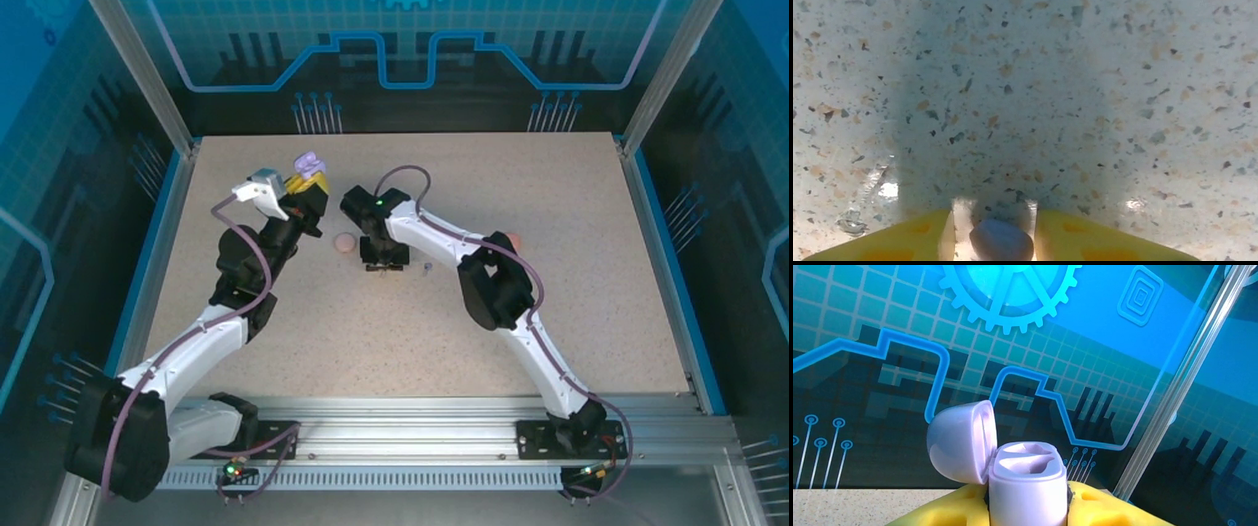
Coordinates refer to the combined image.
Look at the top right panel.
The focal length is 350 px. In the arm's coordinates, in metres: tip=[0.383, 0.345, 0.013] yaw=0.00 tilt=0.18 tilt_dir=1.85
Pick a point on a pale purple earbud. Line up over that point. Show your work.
Pale purple earbud: at (1001, 248)
Going straight down, the gripper lands at: (995, 226)
Offset right in the image ~ 0.002 m
Offset up in the image ~ 0.001 m
Image right, in the arm's axes = (cos(yaw), sin(yaw)) = (cos(0.00), sin(0.00)) = (1.000, 0.000)
Image up, in the arm's axes = (-sin(yaw), cos(yaw)) = (0.000, 1.000)
Move = offset right * image right + offset up * image up = 0.002 * (1.000, 0.000) + 0.001 * (0.000, 1.000) = (0.002, 0.001) m
Target = tip + move = (0.383, 0.345) + (0.002, 0.001) = (0.385, 0.346) m
Length of the move = sqrt(0.002**2 + 0.001**2) = 0.002 m
Lined up before moving (within 0.02 m)? 0.002 < 0.02, so yes
